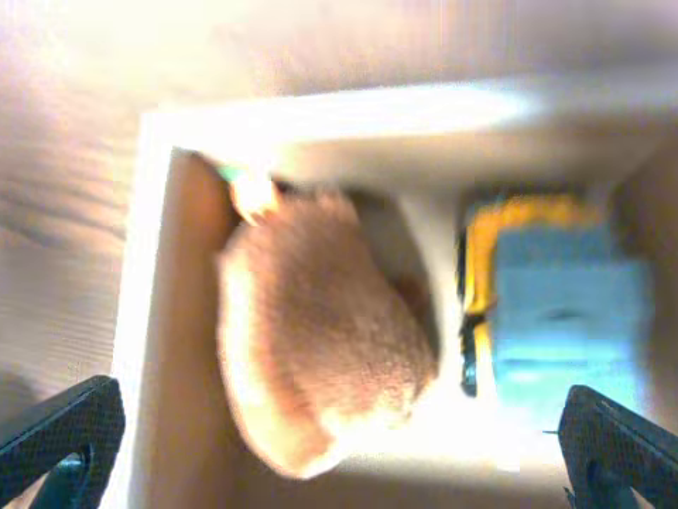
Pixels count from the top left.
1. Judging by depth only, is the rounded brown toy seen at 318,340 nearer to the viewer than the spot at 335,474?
yes
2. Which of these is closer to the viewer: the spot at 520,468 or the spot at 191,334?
the spot at 191,334
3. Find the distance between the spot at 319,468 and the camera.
152mm
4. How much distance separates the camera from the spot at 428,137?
152mm
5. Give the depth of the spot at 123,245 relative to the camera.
274mm
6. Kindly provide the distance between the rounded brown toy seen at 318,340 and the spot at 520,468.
124mm
